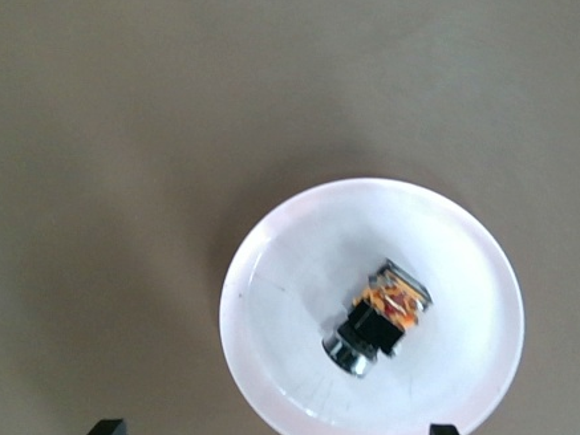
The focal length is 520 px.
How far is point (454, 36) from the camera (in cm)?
29.1
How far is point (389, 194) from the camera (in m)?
0.306
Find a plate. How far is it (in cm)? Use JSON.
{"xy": [296, 272], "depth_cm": 33.0}
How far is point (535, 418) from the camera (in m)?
0.338
